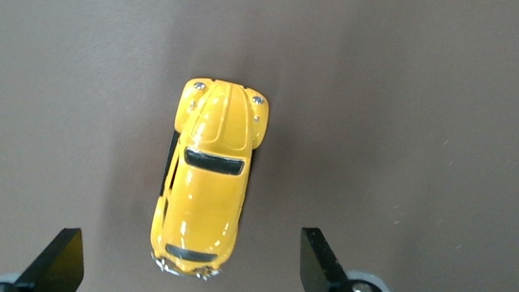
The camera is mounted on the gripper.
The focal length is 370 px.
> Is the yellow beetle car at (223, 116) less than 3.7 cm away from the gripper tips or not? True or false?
false
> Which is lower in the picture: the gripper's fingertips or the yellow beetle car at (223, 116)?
the gripper's fingertips
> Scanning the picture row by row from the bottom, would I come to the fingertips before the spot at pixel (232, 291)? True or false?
false
